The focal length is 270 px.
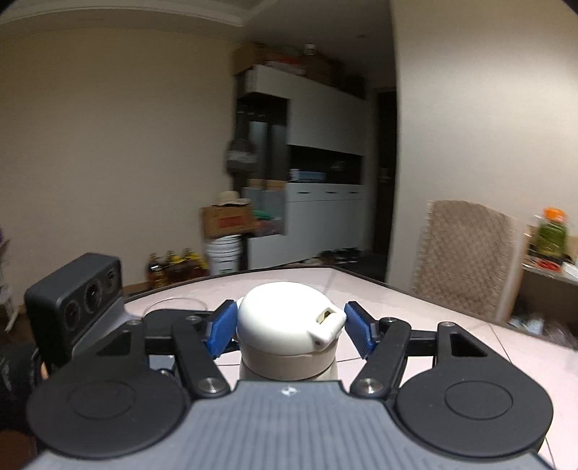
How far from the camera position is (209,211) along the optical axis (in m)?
2.086

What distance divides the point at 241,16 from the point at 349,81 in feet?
4.965

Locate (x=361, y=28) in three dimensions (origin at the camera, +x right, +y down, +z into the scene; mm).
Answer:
(606, -1853, 1707)

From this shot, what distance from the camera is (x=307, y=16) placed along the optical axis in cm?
161.4

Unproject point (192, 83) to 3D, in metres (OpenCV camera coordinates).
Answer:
(-0.883, -1.430, 1.978)

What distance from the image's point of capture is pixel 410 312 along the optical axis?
509mm

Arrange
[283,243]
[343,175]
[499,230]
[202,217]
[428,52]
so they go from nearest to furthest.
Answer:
[499,230] → [428,52] → [202,217] → [283,243] → [343,175]

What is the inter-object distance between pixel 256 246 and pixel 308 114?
136.2cm

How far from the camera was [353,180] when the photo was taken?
10.309 ft

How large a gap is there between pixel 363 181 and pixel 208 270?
2082 mm

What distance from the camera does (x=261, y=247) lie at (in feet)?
7.812

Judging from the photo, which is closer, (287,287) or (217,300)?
(287,287)

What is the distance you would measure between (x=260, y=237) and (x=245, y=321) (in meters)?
2.235

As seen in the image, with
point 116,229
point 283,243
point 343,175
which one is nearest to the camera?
point 116,229

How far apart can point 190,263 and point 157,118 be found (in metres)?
1.261

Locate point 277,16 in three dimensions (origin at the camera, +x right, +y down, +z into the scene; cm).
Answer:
(-11.3, -187.3, 162.8)

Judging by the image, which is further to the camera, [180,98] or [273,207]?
[273,207]

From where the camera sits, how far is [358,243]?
3.248m

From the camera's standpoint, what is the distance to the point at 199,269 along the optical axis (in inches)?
81.73

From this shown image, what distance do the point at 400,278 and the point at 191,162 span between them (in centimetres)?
189.6

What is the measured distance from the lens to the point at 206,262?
230.2 centimetres

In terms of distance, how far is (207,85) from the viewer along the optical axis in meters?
2.064

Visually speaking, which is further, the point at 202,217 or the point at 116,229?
the point at 202,217
